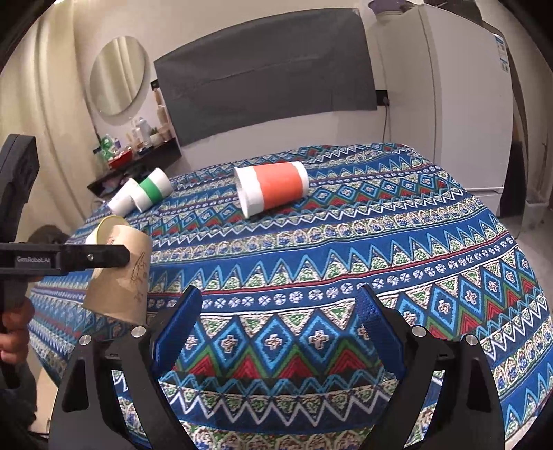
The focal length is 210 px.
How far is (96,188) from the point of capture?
41.74 inches

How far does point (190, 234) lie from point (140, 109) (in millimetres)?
1287

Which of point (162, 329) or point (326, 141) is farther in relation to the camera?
point (326, 141)

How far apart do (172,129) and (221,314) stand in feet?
4.229

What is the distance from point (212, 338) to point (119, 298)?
0.091 metres

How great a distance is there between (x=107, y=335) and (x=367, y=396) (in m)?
0.265

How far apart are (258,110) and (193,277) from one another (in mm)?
1029

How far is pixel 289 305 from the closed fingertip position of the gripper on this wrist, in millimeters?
54

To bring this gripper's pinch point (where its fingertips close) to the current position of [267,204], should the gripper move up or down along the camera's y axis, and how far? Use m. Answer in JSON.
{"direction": "up", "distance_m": 0.070}

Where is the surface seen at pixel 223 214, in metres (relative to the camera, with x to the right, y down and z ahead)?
(-0.081, -0.025, 0.325)

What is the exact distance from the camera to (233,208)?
33.3 cm

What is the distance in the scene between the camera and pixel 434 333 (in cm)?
11.6

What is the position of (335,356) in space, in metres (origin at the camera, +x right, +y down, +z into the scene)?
(0.043, 0.090, 0.129)

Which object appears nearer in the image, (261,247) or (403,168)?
(261,247)

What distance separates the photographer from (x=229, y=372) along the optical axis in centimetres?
13.3

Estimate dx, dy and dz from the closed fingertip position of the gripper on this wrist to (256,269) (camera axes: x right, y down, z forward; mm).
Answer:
(-21, 3, 89)

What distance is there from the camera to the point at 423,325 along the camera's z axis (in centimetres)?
12.5

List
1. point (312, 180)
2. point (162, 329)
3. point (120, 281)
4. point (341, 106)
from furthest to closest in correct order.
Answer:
point (341, 106), point (312, 180), point (120, 281), point (162, 329)

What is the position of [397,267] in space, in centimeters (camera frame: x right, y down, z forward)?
(11.6, 3.5, 17.8)

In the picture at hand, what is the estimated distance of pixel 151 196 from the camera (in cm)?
41.0

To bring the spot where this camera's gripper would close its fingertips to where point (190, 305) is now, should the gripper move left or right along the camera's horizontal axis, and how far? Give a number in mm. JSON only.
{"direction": "left", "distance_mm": 44}

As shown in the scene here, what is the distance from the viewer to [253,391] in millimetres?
118

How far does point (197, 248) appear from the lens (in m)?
0.269

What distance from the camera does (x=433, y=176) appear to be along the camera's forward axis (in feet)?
0.968

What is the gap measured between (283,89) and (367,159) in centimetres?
80.1

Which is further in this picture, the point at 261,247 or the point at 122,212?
the point at 122,212

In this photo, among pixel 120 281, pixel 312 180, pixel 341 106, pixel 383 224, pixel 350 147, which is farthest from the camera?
pixel 341 106
